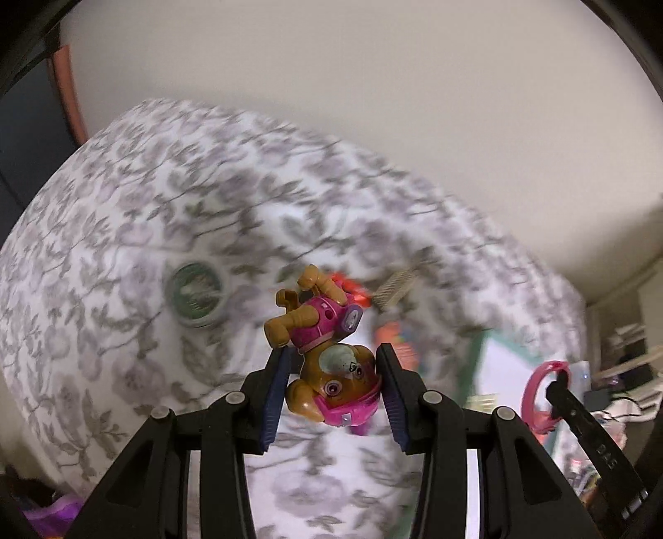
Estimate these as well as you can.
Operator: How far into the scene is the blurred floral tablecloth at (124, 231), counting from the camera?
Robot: 264 millimeters
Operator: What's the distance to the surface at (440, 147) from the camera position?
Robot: 365 millimeters
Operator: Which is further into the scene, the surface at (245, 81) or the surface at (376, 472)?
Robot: the surface at (245, 81)
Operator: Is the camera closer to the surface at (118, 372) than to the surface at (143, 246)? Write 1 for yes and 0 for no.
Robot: 1
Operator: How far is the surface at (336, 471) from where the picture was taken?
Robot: 205 millimeters
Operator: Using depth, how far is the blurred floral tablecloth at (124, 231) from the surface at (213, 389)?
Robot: 250 millimeters
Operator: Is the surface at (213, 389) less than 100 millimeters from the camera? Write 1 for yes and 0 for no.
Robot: 0
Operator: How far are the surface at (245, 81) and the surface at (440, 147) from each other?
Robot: 407 millimeters
